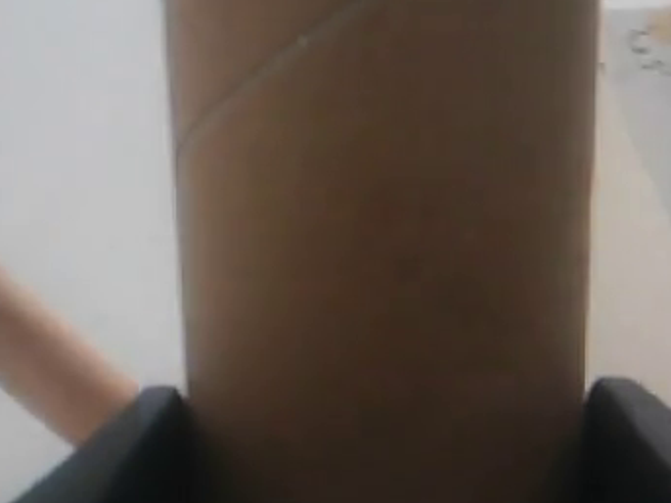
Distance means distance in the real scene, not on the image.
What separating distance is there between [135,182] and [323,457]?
1.795 feet

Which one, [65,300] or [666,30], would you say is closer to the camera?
[666,30]

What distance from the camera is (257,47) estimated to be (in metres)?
0.095

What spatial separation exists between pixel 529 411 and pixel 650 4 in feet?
0.662

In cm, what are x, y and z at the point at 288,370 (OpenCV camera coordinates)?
(-0.5, 1.2, 10.1)

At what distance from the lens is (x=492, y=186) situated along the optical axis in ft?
0.315

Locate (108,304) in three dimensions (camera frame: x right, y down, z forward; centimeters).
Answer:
(-14.2, 3.3, 61.3)

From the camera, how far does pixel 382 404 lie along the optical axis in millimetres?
99

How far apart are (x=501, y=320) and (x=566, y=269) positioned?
0.034 ft

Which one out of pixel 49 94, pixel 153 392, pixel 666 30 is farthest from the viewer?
pixel 49 94

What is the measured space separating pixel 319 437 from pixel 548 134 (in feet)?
0.129

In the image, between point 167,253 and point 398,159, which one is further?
point 167,253

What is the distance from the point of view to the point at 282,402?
0.333 ft

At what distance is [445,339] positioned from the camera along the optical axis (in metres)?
0.098

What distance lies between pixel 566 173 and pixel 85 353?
0.214 m

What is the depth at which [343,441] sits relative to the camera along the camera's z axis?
101mm

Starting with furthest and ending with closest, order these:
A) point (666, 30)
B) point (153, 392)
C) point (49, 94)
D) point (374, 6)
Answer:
1. point (49, 94)
2. point (666, 30)
3. point (153, 392)
4. point (374, 6)

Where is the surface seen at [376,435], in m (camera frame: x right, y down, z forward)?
(0.004, 0.019, 0.100)

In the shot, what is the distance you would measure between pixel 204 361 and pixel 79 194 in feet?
1.676

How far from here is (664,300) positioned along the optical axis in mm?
505

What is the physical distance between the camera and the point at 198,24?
0.099 metres

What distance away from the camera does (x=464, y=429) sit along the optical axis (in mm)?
100

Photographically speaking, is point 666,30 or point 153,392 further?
point 666,30
